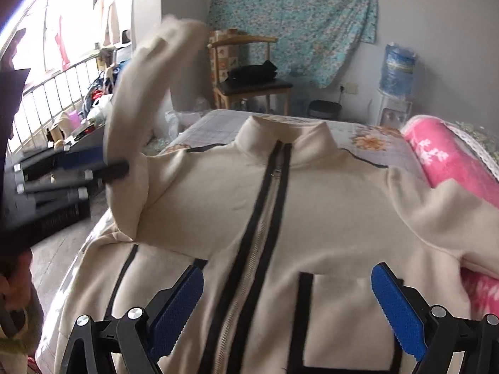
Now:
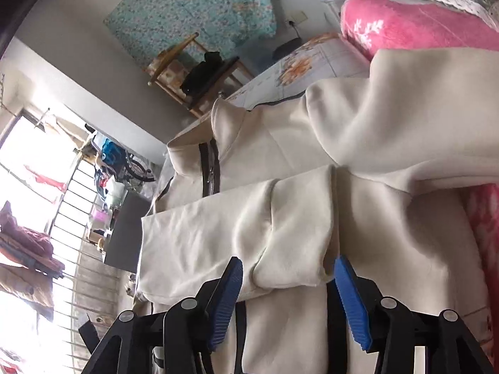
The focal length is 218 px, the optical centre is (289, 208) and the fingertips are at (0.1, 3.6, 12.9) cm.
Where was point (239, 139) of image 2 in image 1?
[320, 162]
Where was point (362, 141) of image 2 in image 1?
[426, 223]
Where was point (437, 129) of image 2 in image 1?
[468, 237]
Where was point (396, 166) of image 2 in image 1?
[444, 247]
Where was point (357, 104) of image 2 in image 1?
[423, 199]
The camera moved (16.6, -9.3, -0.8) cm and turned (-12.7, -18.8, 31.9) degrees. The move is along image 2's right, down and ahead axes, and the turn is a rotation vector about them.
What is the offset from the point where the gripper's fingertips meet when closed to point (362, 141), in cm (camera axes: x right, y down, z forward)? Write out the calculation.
Same point in image 1: (426, 223)
Lens distortion: too large to triangulate
Estimated depth ≈ 18.7 cm
Right of the camera ≈ 6.7 cm
Down from the camera ≈ -6.3 cm
From the fingertips = (right, down, depth) - fingertips = (6.7, -6.3, 18.7) - (0.1, 3.6, 12.9) = (6.6, -9.9, 5.8) cm
Is that point where the fingertips would close? no
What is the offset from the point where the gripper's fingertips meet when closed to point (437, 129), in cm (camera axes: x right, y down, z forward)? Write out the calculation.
Same point in image 1: (468, 237)
Lens distortion: too large to triangulate
Estimated depth ≈ 13.6 cm
Right of the camera ≈ 11.9 cm
Down from the camera ≈ -6.4 cm
From the fingertips = (right, down, depth) - fingertips = (11.9, -6.4, 13.6) - (0.1, 3.6, 12.9) = (11.8, -10.0, 0.7) cm
Is that point where the fingertips would close? no
